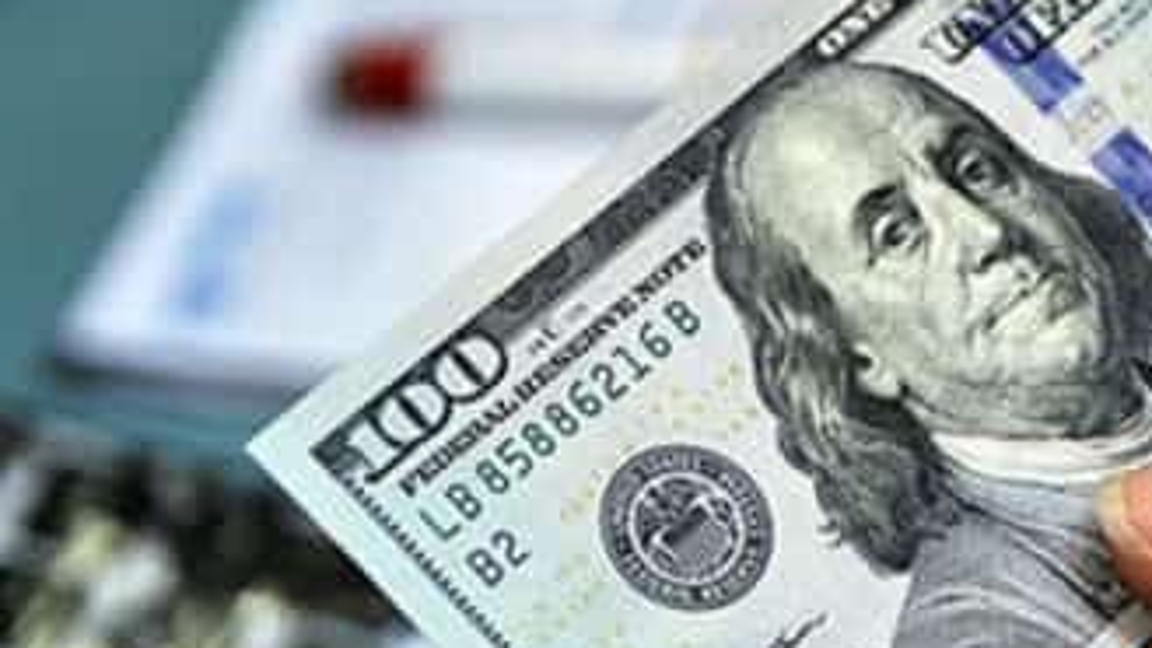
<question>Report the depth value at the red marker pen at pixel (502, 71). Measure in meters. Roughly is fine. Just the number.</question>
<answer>0.87</answer>
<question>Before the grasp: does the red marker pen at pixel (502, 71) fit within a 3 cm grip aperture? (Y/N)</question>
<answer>Y</answer>
